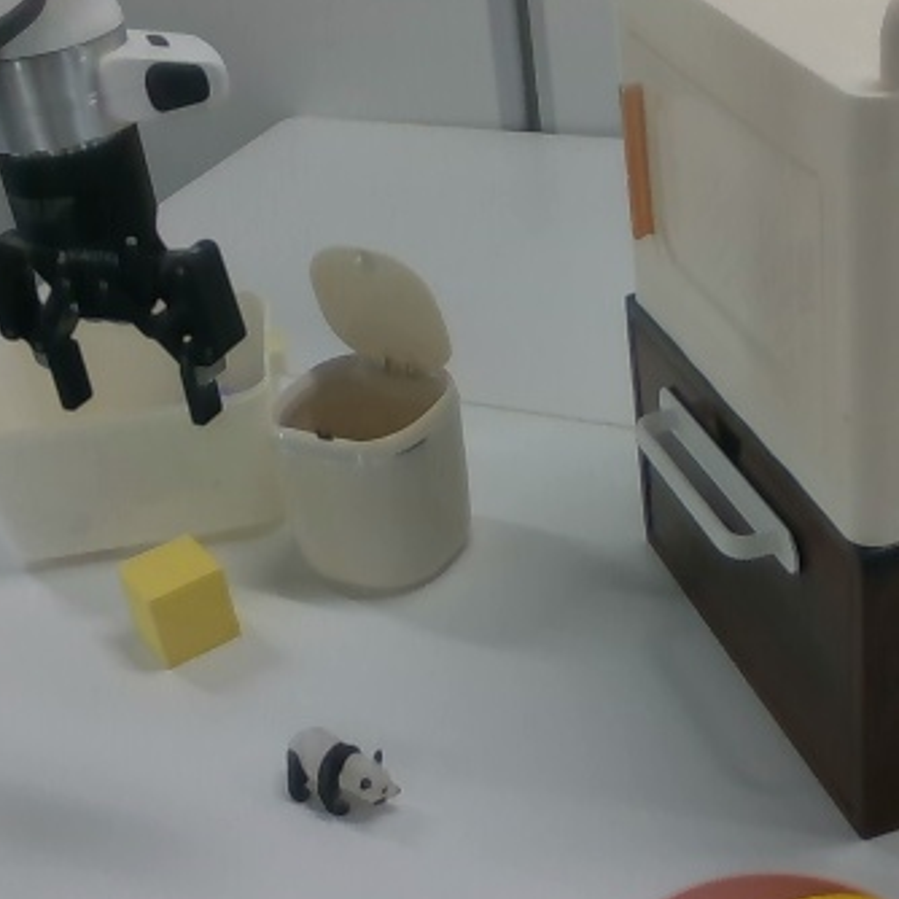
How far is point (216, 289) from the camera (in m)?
0.865
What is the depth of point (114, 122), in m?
0.818
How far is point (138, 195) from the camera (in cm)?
84.9
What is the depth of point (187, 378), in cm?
89.0
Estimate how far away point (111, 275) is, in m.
0.869
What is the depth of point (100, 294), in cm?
87.2
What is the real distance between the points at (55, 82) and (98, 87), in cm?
2.2
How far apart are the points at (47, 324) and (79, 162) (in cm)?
11.5
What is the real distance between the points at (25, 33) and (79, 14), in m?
0.029
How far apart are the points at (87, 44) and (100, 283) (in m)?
0.130
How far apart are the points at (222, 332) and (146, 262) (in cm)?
5.4
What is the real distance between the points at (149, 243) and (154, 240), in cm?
0.5
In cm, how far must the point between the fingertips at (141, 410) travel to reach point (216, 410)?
5.6
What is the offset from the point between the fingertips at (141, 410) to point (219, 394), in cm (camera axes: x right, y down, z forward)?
4.9, -0.7, -2.8
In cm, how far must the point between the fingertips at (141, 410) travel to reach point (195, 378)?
5.8
